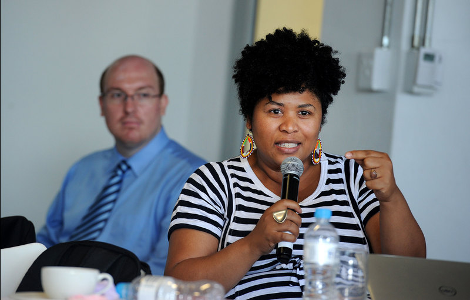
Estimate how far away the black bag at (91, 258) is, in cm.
506.5
